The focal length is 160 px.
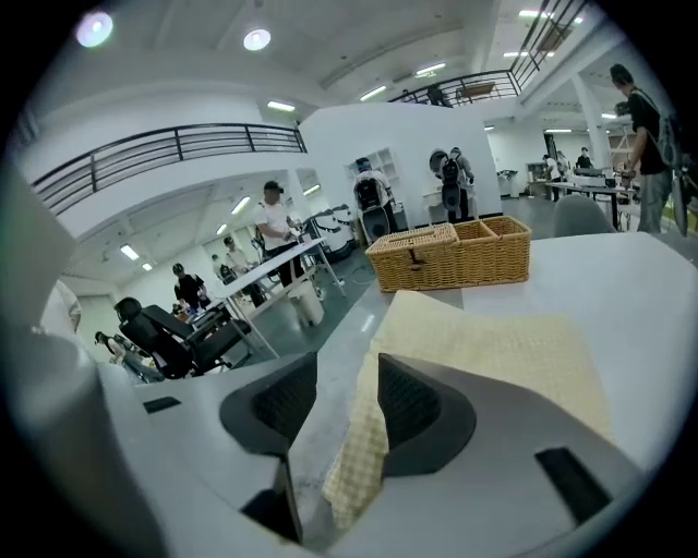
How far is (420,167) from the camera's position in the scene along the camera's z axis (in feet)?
9.198

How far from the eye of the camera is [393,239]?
0.367 metres

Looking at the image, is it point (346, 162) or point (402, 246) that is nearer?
point (402, 246)

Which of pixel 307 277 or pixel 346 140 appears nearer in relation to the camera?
pixel 307 277

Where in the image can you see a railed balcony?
[165,147]

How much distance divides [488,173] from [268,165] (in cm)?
443.2

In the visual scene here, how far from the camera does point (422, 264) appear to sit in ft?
0.942

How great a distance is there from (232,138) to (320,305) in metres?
3.818

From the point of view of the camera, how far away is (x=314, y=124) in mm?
3233

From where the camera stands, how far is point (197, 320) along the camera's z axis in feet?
3.644

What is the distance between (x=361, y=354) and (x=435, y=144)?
12.667 feet

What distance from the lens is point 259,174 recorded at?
2888 mm

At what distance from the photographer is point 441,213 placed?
2.950m

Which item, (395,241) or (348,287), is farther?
(348,287)

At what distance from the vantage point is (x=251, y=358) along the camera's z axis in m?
1.509

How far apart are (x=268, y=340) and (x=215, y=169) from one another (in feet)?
9.728

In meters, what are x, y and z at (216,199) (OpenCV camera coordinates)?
(-3.078, -1.765, 3.024)

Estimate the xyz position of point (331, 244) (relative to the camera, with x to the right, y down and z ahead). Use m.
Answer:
(-0.357, -0.630, 3.294)
